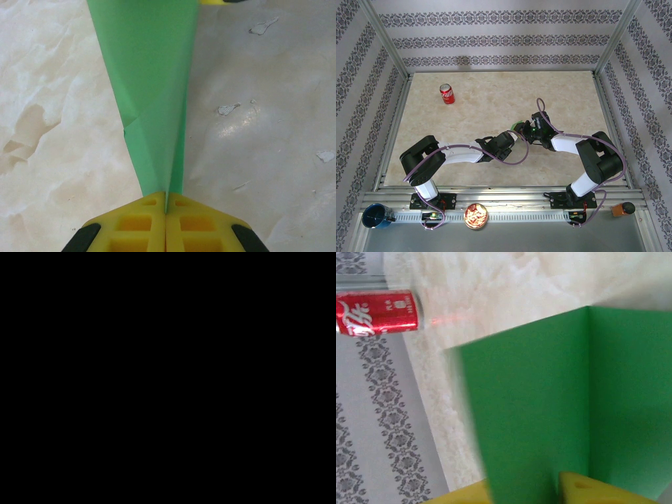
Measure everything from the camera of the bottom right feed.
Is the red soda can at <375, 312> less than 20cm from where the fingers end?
No
